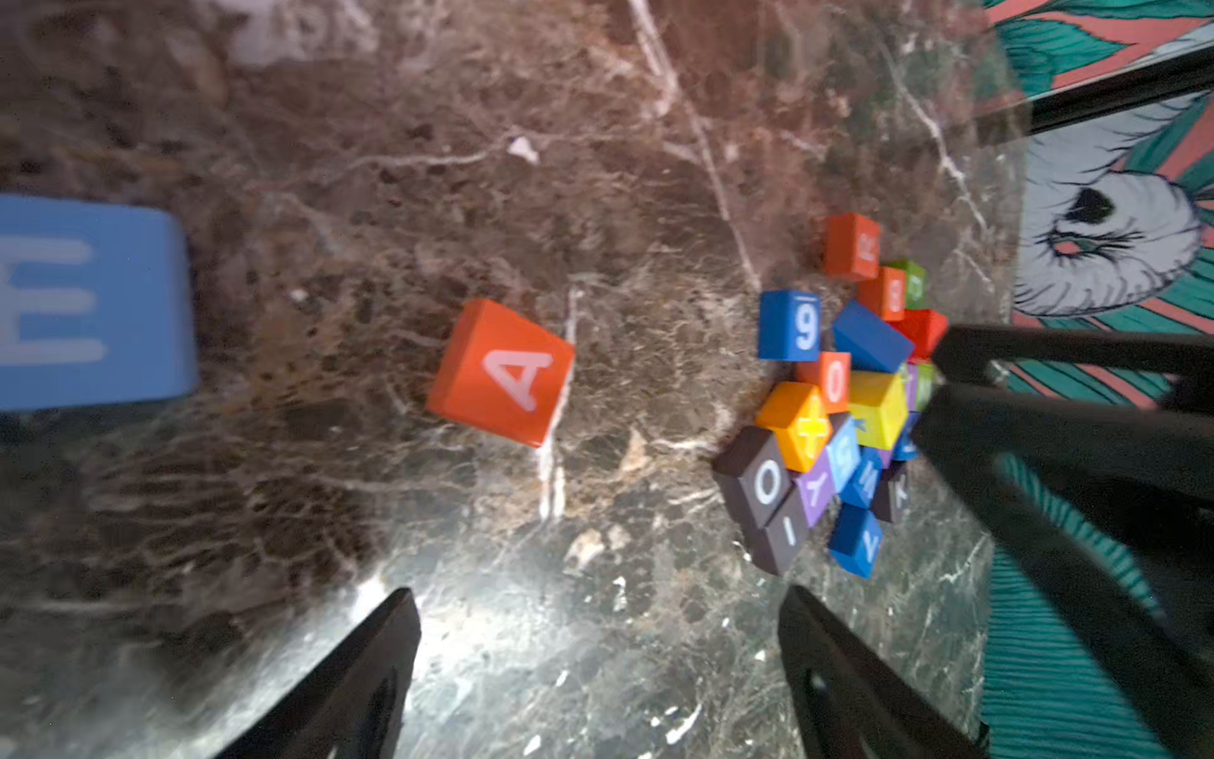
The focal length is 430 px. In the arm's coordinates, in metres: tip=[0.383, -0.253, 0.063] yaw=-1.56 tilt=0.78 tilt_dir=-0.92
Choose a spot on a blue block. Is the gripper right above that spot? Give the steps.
Blue block: pixel (95, 270)
Going straight down, the gripper lands at: (506, 542)
Error right in the picture ≈ -0.078 m
Error up in the picture ≈ 0.066 m
Picture right, in the arm's axes = (cos(yaw), sin(yaw)) = (cos(-1.56), sin(-1.56)) = (0.011, -1.000)
Picture up, in the arm's axes = (-sin(yaw), cos(yaw)) = (1.000, 0.011)
Move = error right · picture right + error up · picture up = -0.078 · (0.011, -1.000) + 0.066 · (1.000, 0.011) = (0.065, 0.079) m
Target = tip + move = (0.383, -0.253) + (0.065, 0.079) = (0.448, -0.174) m
Distance to move = √(0.065² + 0.079²) = 0.102 m
Lined up (within 0.02 m)? 0.102 ≥ 0.02, so no
